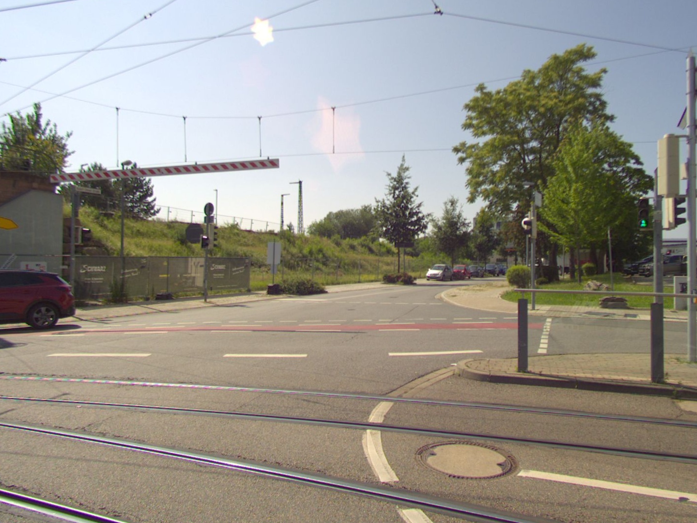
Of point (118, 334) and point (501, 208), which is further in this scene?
point (501, 208)

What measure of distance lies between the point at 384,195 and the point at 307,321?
92.7 ft

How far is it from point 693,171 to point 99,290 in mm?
20513

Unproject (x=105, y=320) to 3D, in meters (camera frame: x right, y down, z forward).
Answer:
(-8.00, 1.87, 16.13)

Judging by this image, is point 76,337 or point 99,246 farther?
point 99,246

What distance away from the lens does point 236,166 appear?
13.6 meters

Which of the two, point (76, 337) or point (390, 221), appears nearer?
point (76, 337)

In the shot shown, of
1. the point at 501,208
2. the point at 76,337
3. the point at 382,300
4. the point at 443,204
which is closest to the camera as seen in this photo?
the point at 76,337

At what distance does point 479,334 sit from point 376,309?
7.32 m

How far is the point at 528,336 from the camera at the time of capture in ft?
33.0

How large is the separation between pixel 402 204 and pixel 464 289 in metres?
14.4

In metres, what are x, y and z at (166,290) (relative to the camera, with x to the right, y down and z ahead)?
(-8.63, 1.33, 23.24)

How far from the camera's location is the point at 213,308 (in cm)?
1989

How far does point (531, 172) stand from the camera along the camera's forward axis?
30466 millimetres

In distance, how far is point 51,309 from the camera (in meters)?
13.2

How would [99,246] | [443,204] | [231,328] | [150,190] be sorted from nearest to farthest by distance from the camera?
[231,328]
[99,246]
[443,204]
[150,190]

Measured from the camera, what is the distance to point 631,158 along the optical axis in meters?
43.0

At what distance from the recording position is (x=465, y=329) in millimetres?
11450

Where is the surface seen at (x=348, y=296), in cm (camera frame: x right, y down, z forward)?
(3, 181, 2618)

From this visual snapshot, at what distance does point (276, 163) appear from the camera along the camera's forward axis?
13472mm

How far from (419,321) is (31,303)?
10.3m

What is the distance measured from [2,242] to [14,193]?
2183 mm

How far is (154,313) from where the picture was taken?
59.6ft
